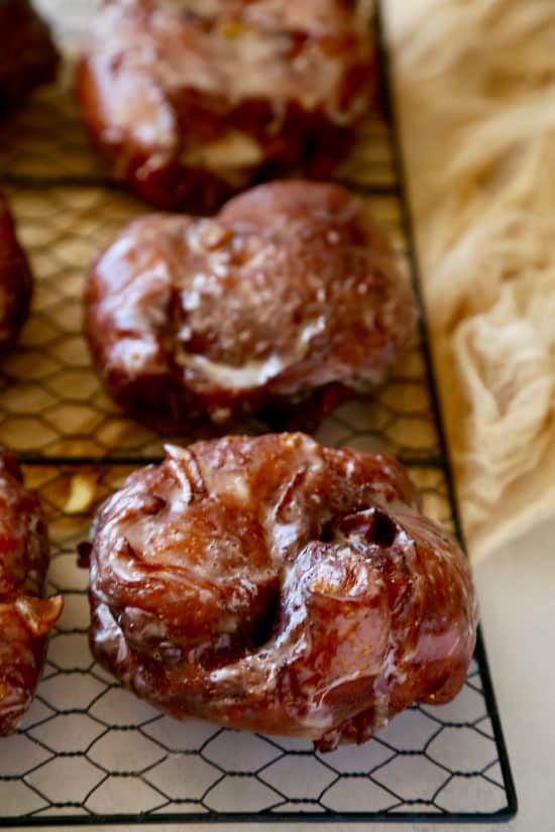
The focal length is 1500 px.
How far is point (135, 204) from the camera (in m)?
0.563
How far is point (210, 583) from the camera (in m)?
0.390
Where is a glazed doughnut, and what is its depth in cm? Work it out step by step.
Position in the image: (278, 588)
Edge pixels: (93, 555), (474, 627)
Span in the image = √((474 - 93)² + (627 - 555)²) = 388 px
Real span ≈ 10.2 cm
Depth = focal length × real span / span in the image = 1500 × 10.2 / 388 = 39.4 cm
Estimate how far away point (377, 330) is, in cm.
47.4
